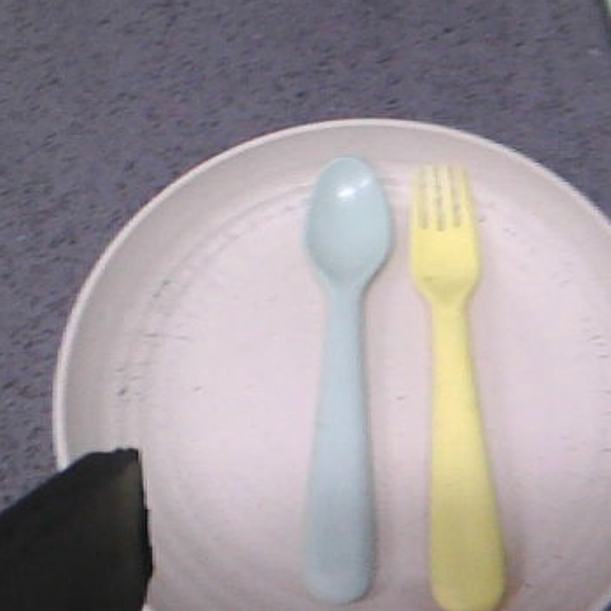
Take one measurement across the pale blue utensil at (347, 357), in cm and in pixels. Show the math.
True size ≈ 15.9 cm
Edge pixels: (346, 603), (349, 158)
Apparent size = √((349 − 346)² + (603 − 158)²) = 445 px
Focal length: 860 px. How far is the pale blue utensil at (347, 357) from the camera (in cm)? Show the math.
Distance from the camera = focal length × true size / apparent size = 860 × 15.9 / 445 = 30.7 cm
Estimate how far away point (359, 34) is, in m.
0.38
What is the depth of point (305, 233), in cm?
32.1
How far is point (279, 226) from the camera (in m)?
0.33
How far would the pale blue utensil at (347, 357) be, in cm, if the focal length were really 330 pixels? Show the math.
Distance from the camera = focal length × true size / apparent size = 330 × 15.9 / 445 = 11.8 cm
